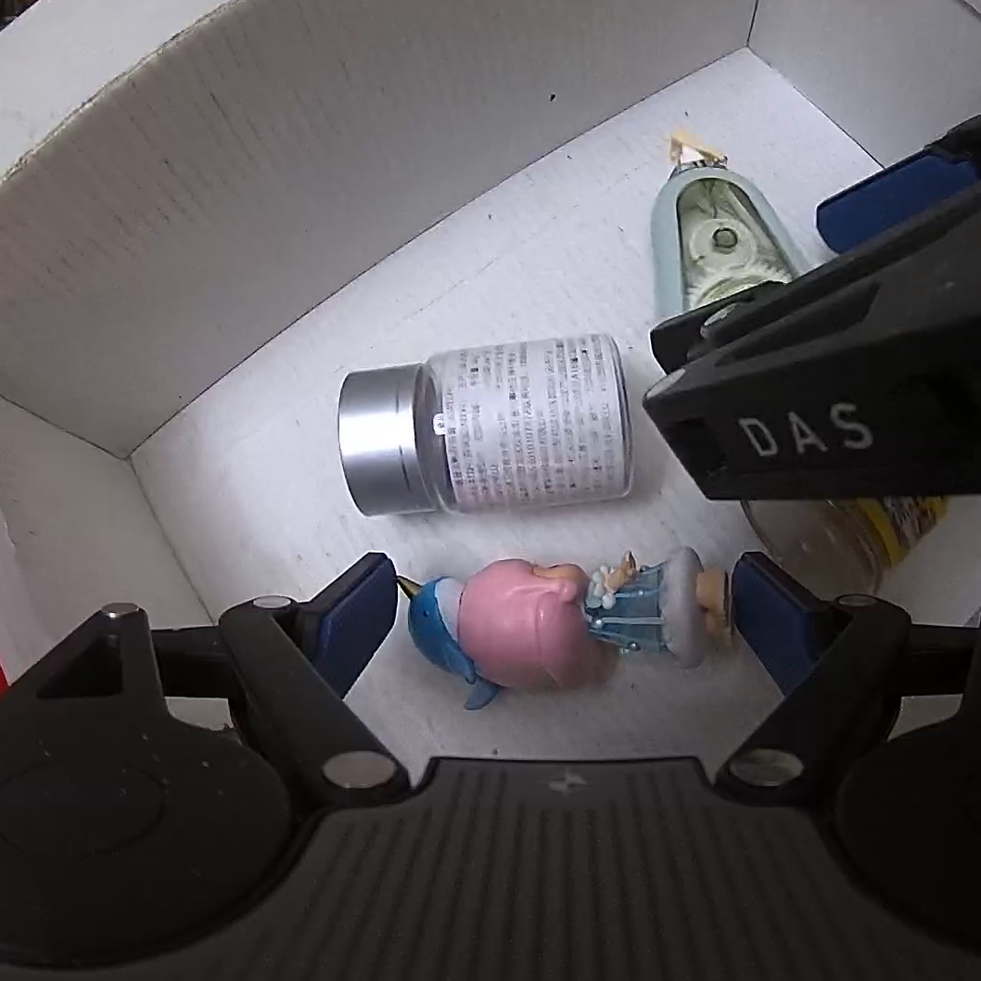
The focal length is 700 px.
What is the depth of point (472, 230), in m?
0.215
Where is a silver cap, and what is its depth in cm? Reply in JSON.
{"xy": [383, 402], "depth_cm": 15.7}
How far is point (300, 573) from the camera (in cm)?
18.2
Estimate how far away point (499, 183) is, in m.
0.220
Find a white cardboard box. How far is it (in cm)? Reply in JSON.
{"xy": [403, 151], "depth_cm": 18.0}
